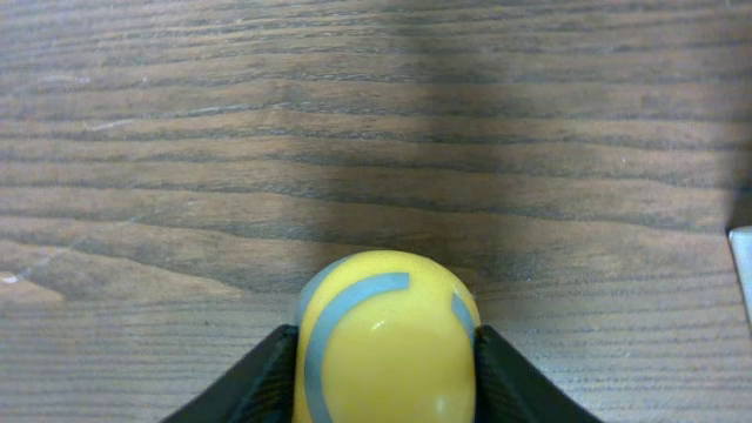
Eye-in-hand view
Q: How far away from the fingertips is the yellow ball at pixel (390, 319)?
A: Looks like 2cm.
